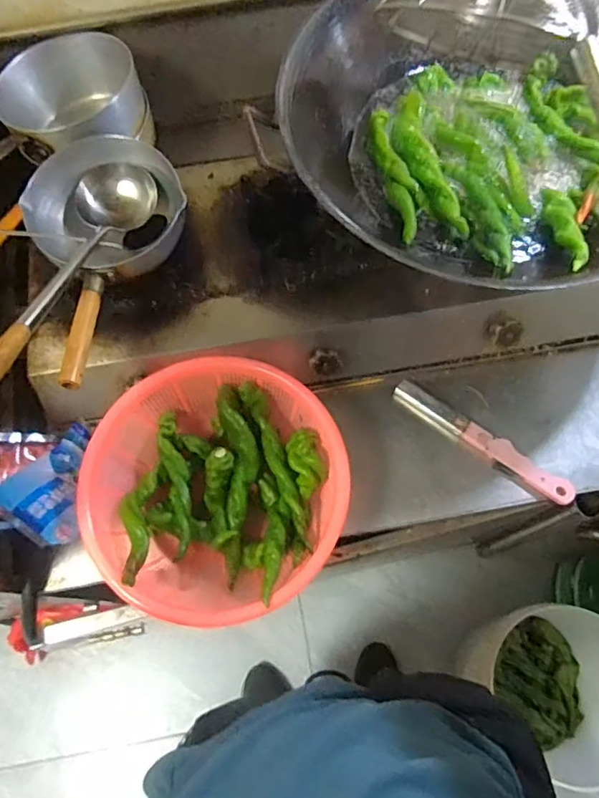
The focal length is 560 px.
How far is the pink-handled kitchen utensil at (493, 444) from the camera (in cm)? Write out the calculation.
Edges: (396, 385), (572, 502)
Physical span: about 29.5 cm
Span in the image = sqrt((572 - 396)^2 + (502 - 385)^2) = 211 px
Distance = focal length * physical span / span in the image = 560 * 29.5 / 211 = 78.3 cm
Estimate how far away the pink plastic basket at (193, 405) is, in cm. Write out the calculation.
Edges: (76, 491), (350, 491)
Physical span: about 36.0 cm
Span in the image = 350 - 76 = 274 px
Distance = focal length * physical span / span in the image = 560 * 36.0 / 274 = 73.6 cm
